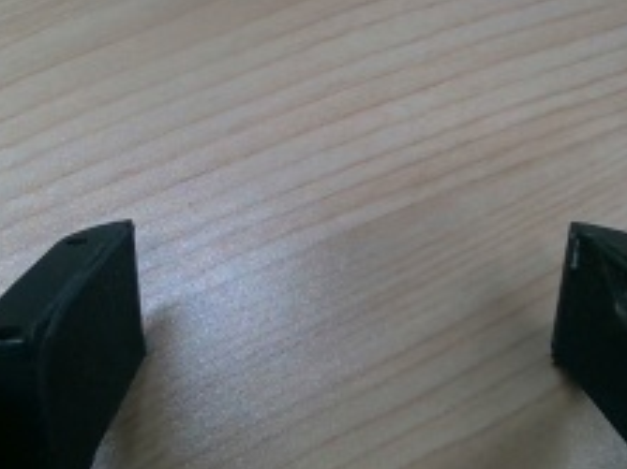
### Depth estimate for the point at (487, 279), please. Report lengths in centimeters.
13.4 centimeters or so.

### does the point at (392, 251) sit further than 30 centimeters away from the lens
No

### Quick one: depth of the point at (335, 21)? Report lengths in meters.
That's 0.160 meters.

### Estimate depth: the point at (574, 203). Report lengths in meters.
Roughly 0.139 meters.

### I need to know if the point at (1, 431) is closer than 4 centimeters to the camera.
No

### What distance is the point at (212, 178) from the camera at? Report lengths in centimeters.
13.6 centimeters from the camera.

